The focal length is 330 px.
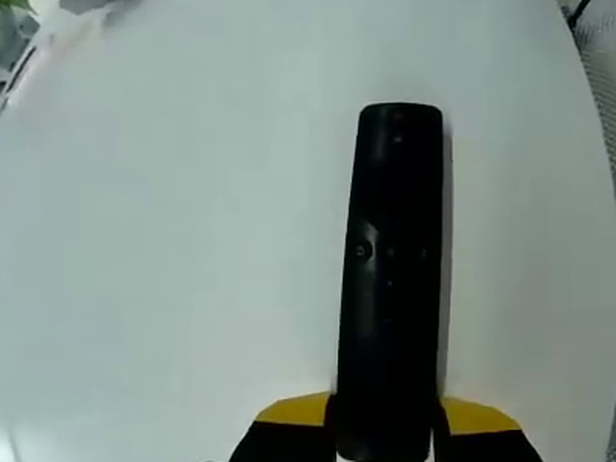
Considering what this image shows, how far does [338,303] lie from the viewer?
134 millimetres

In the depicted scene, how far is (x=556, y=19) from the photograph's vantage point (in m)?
0.13

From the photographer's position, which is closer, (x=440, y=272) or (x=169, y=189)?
(x=440, y=272)

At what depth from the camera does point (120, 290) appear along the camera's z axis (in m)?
0.17

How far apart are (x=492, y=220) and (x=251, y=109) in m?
0.14

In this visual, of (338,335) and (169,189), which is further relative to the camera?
(169,189)

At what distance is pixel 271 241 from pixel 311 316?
0.04m

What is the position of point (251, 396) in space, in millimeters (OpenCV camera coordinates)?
(-31, 76, 138)

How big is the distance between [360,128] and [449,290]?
0.08m

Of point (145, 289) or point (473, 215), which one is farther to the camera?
point (145, 289)

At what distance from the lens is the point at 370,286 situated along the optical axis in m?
0.12

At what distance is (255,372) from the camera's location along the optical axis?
13.9cm

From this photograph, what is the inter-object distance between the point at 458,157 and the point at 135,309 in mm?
191

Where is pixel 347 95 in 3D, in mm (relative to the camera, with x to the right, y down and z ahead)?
(18, -69, 156)

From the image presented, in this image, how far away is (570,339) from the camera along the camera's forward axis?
9.8 centimetres

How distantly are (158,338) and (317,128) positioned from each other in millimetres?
139

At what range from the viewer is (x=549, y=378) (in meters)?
0.10

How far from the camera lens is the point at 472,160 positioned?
0.13 meters

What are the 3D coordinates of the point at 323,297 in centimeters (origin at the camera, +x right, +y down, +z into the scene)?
(0.6, 2.8, 13.7)

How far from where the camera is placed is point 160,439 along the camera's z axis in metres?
0.15

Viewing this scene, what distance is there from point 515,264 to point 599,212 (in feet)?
0.17
